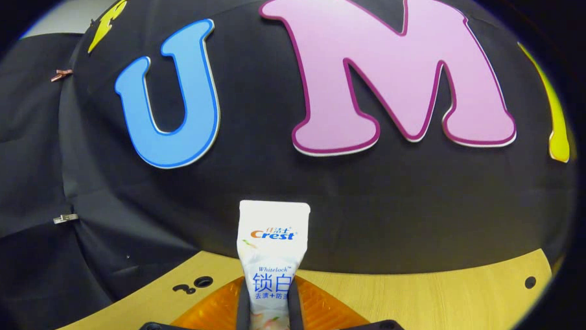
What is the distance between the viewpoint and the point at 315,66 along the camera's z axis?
257 mm

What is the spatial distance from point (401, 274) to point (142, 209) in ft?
2.44

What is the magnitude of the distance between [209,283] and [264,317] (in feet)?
1.40

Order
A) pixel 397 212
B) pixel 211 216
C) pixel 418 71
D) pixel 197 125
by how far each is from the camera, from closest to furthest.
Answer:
pixel 418 71, pixel 397 212, pixel 197 125, pixel 211 216

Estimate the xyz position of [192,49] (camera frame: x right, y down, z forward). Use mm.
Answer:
(-166, -241, 288)

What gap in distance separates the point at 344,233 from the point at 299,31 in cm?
38.4

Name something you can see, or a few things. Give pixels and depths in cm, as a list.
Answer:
- toothpaste (273, 251): 11.4 cm

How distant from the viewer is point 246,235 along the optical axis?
119 millimetres

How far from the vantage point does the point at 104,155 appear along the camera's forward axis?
46.1 cm

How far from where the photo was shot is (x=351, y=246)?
365 millimetres

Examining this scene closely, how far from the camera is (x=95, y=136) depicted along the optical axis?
43.2 centimetres

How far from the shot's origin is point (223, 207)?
40.9 cm

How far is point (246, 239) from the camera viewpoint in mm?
117

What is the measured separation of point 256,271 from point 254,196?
26.8cm

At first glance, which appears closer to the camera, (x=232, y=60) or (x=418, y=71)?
(x=418, y=71)

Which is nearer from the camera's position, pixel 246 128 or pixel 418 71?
pixel 418 71

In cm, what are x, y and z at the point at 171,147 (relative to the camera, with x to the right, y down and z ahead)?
(-24.3, -4.6, 37.1)

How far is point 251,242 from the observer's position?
0.12 m
